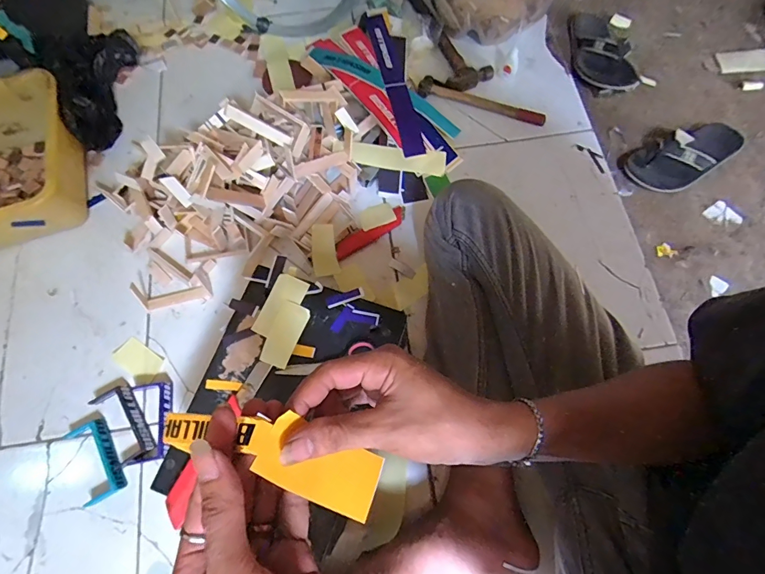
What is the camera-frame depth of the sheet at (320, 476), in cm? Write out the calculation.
Opposite edges: (260, 444), (373, 501)
Real size across the line of sight: about 7.7 cm
Size in the image = sqrt((373 - 260)^2 + (501 - 444)^2) = 127 px
Focal length: about 410 px
Distance from the camera = focal length * real size / size in the image = 410 * 7.7 / 127 = 24.9 cm
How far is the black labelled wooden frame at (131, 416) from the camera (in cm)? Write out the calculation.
Opposite edges: (107, 390), (143, 462)
Real size across the line of sight: about 11.6 cm
Size in the image = sqrt((143 - 107)^2 + (462 - 390)^2) = 80 px
Distance from the camera = focal length * real size / size in the image = 410 * 11.6 / 80 = 59.5 cm
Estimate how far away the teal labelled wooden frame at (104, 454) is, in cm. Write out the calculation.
Opposite edges: (82, 424), (106, 498)
Real size across the line of sight: about 11.0 cm
Size in the image = sqrt((106 - 82)^2 + (498 - 424)^2) = 78 px
Distance from the camera = focal length * real size / size in the image = 410 * 11.0 / 78 = 57.8 cm
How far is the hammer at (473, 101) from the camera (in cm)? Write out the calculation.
Opposite edges: (418, 83), (543, 125)
Real size across the line of sight: about 25.0 cm
Size in the image = sqrt((543 - 418)^2 + (125 - 83)^2) = 132 px
Distance from the camera = focal length * real size / size in the image = 410 * 25.0 / 132 = 77.7 cm
